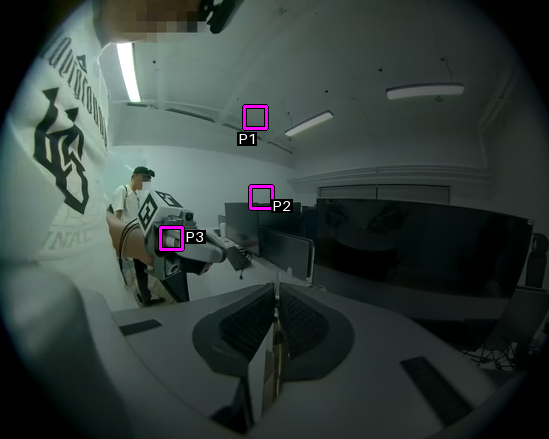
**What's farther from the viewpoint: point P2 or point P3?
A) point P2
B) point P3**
A

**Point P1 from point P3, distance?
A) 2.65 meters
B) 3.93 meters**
B

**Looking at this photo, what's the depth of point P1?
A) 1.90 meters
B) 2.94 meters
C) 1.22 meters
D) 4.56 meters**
B

